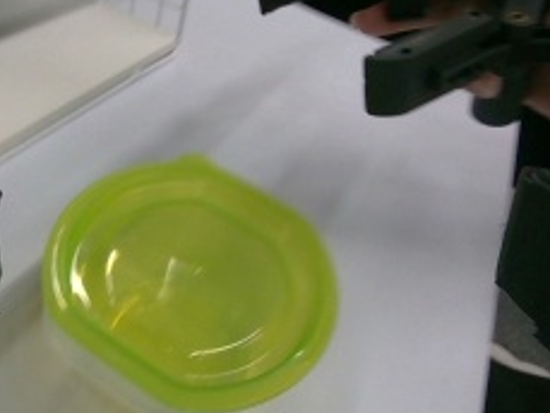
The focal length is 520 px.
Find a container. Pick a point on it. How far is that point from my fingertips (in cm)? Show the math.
Where the fingertips would meet: pixel (243, 200), depth ~ 11.4 cm
Container: pixel (188, 286), depth ~ 18.7 cm
Forward = object depth - fingertip depth = 18.7 - 11.4 = 7.3 cm
Right of the fingertips ~ -1.4 cm
Down from the fingertips ~ 3.6 cm
Total distance = sqrt(forward**2 + right**2 + down**2) = sqrt(7.3**2 + (-1.4)**2 + 3.6**2) = 8.3 cm
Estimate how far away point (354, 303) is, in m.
0.271
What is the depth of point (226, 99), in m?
0.389
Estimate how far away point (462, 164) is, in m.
0.392
